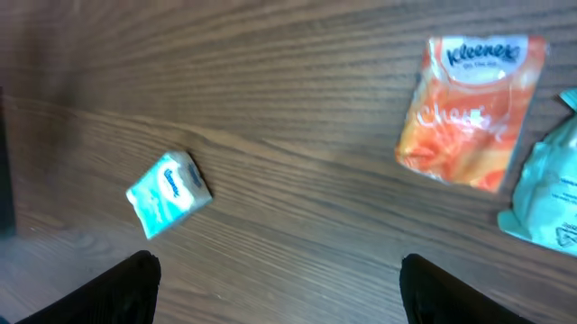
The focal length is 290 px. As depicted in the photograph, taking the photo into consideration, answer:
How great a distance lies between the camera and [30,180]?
0.419 m

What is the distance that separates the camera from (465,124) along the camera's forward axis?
0.148 metres

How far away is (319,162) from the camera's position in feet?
0.705

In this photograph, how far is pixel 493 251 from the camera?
6.83 inches

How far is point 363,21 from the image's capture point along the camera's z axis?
0.187 metres

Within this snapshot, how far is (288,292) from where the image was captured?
24.5cm

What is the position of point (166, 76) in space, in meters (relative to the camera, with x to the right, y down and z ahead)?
(-0.111, -0.078, 0.270)

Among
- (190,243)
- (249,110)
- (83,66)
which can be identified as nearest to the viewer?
(249,110)

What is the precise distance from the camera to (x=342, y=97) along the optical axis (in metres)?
0.201

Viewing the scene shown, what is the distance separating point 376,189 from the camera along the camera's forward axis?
19.9cm

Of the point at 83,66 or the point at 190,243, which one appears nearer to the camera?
the point at 190,243

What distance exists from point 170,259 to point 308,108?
219mm

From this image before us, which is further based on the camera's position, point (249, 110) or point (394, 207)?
point (249, 110)

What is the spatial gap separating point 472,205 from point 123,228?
34.5 cm

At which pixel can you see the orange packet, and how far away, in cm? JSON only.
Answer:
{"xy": [472, 112], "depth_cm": 14.5}

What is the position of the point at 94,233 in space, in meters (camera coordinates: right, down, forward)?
(-0.241, 0.092, 0.365)

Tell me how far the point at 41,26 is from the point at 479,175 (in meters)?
0.473

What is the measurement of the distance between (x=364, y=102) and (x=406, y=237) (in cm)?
9.5
